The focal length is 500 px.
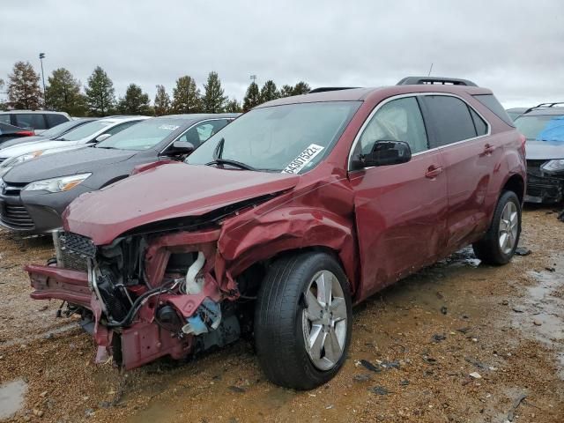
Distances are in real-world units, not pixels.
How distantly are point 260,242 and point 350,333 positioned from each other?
979mm

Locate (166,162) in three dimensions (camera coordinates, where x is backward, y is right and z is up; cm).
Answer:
(-389, -91, 38)

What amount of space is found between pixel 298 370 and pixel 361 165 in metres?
1.37

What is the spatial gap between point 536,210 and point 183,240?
759 centimetres

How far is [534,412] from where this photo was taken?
2.68m

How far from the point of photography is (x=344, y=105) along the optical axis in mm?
3641

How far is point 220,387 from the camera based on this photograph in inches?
118

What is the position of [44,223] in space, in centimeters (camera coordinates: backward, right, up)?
(-560, -269, -13)

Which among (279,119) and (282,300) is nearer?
(282,300)

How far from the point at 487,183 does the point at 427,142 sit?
3.30ft

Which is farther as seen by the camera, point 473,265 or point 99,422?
point 473,265

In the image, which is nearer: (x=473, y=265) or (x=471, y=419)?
(x=471, y=419)

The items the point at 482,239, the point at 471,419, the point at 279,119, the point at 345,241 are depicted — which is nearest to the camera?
the point at 471,419

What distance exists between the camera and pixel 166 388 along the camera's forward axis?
3.00m

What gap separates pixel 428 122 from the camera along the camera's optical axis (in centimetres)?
408

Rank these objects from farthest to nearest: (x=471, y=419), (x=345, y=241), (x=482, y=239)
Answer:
(x=482, y=239)
(x=345, y=241)
(x=471, y=419)

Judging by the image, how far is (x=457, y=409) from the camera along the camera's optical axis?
2711mm

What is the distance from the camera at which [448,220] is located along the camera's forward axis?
407 centimetres

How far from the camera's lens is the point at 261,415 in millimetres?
2684

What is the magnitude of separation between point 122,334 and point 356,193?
1.66 metres

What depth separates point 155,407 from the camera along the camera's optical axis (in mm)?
2799

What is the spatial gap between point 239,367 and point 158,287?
3.16ft

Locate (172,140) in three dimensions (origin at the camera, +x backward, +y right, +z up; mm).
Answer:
(-6367, -1411, 912)
